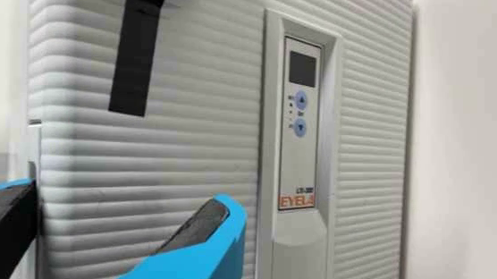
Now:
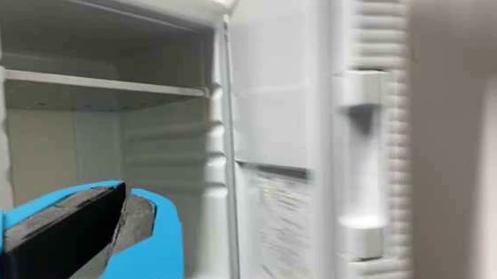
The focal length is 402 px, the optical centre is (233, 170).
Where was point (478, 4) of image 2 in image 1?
out of view
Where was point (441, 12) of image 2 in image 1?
out of view
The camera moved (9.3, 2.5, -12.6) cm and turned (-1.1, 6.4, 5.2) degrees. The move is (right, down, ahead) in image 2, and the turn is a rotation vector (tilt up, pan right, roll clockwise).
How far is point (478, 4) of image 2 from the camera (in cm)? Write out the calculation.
Match in image 1: out of view, so can't triangulate
Depth by eye ~ 32.0 cm
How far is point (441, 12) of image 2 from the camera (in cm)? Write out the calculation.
Match in image 1: out of view, so can't triangulate
Depth by eye ~ 34.9 cm
